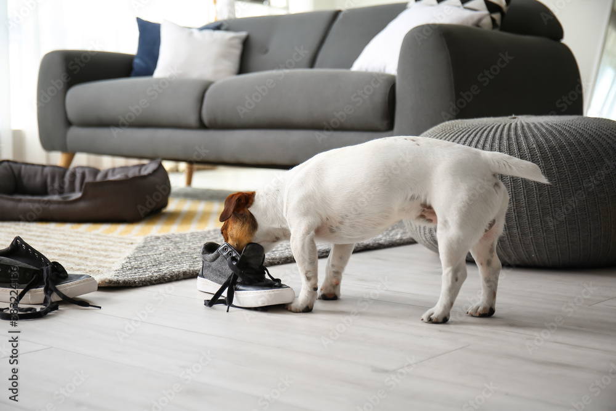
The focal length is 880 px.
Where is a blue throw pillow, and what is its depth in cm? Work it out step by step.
Pixel: (153, 46)
Opposite edges: (132, 60), (221, 21)
Apparent size = √((221 - 132)² + (60 - 21)²) = 97 px
Physical size ≈ 44.6 cm
Depth = focal length × physical size / apparent size = 880 × 44.6 / 97 = 404.6 cm
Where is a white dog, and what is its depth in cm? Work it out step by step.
Pixel: (380, 203)
Opposite edges: (220, 218), (546, 181)
Apparent size = √((546 - 220)² + (218 - 181)²) = 328 px
Physical size ≈ 68.1 cm
Depth = focal length × physical size / apparent size = 880 × 68.1 / 328 = 182.7 cm
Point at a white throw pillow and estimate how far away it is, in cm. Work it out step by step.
Pixel: (199, 52)
Opposite edges: (159, 52), (241, 53)
Apparent size = √((241 - 159)² + (53 - 52)²) = 82 px
Physical size ≈ 35.6 cm
Depth = focal length × physical size / apparent size = 880 × 35.6 / 82 = 382.0 cm
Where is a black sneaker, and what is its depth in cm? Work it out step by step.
Pixel: (239, 277)
Opposite edges: (201, 259), (292, 299)
Apparent size = √((292 - 201)² + (299 - 259)²) = 99 px
Physical size ≈ 21.8 cm
Depth = focal length × physical size / apparent size = 880 × 21.8 / 99 = 193.8 cm
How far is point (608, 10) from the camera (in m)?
4.534
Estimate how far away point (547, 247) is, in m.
2.168
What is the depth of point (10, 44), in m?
4.353
